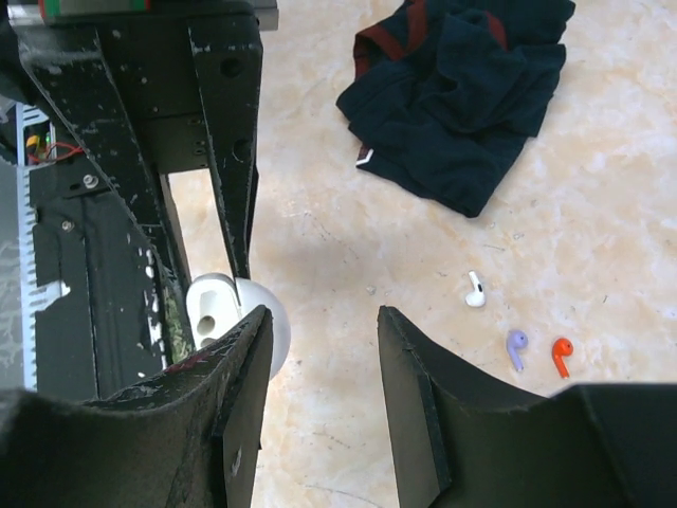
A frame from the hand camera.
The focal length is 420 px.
Gripper fingertips to the orange earbud located at (563, 348), straight line: at most 0.2 meters?
No
Is the white earbud located at (476, 298) to the right or left of the gripper in the image?
Right
